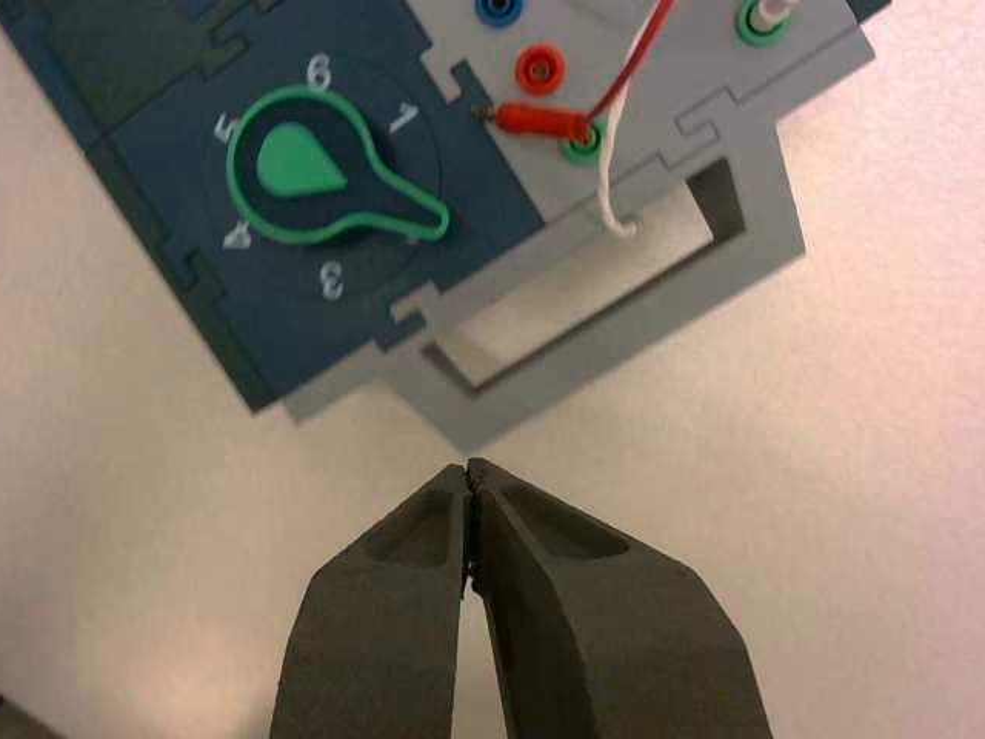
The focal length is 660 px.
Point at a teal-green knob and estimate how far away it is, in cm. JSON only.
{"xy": [311, 168], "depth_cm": 17.5}
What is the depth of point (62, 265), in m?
0.301
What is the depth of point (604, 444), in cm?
28.5
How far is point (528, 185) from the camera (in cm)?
19.0
